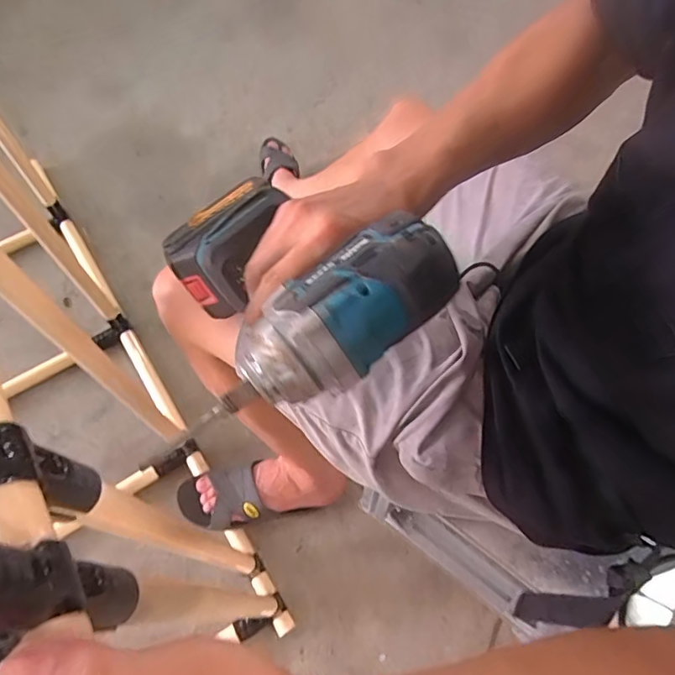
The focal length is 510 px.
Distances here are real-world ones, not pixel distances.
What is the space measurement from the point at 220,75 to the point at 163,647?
1.512 metres

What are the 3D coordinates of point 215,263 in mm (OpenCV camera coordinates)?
(-91, -56, 385)

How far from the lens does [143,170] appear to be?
1.246 metres

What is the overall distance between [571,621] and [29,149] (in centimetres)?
159.4

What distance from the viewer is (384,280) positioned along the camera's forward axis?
10.68 inches

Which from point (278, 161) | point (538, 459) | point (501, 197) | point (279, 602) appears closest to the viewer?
point (538, 459)

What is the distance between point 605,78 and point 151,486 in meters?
0.860

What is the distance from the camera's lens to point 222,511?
32.94 inches

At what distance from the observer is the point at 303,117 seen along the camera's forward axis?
1.370 meters

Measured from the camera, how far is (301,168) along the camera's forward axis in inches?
50.15

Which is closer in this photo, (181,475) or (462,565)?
(462,565)

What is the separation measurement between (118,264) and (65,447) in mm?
425

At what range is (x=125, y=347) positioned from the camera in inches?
39.19

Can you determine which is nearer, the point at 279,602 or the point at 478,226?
the point at 478,226

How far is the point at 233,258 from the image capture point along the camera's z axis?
0.388 meters

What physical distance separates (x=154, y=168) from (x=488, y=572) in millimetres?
1126

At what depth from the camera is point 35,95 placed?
135.3 cm

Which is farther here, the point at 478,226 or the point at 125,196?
the point at 125,196

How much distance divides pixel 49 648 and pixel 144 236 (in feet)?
3.642

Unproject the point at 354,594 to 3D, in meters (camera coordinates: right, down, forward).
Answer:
(0.027, 0.407, 0.814)

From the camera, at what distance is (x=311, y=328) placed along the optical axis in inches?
10.38

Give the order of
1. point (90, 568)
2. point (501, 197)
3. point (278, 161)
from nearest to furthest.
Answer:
1. point (90, 568)
2. point (501, 197)
3. point (278, 161)

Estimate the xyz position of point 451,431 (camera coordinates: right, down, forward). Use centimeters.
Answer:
(9.3, 7.8, 42.2)
